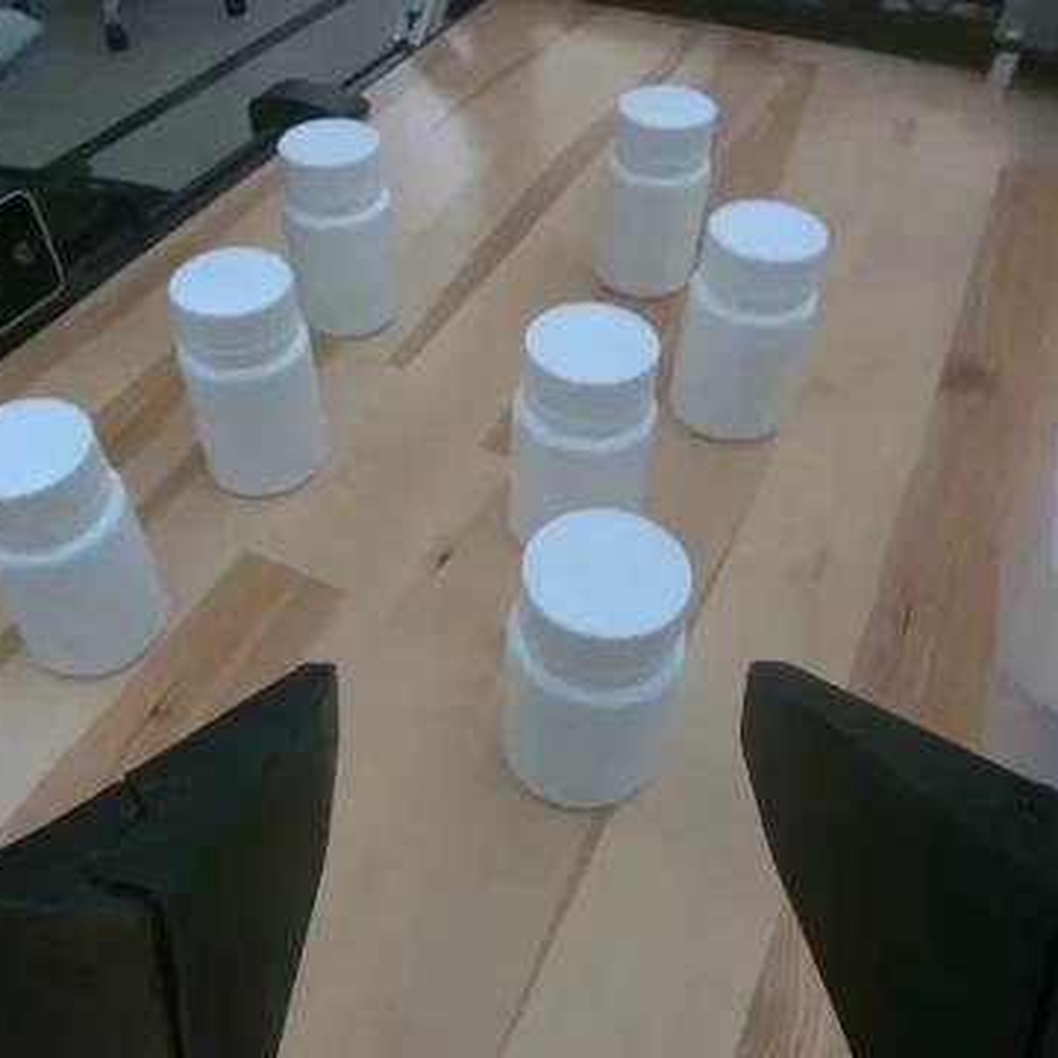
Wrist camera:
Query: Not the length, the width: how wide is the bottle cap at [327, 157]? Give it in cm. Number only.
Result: 3.5
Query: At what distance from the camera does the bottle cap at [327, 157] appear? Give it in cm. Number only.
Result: 32.3
